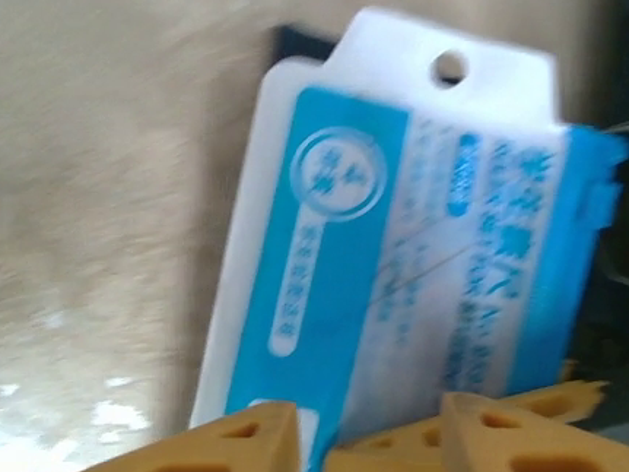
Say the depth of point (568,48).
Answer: 21.2 centimetres
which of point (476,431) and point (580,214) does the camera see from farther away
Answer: point (580,214)
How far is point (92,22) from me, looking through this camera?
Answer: 12.0 centimetres
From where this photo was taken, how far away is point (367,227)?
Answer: 12.5 centimetres
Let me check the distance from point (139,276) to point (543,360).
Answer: 9.8 centimetres
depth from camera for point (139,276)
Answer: 13.7 centimetres
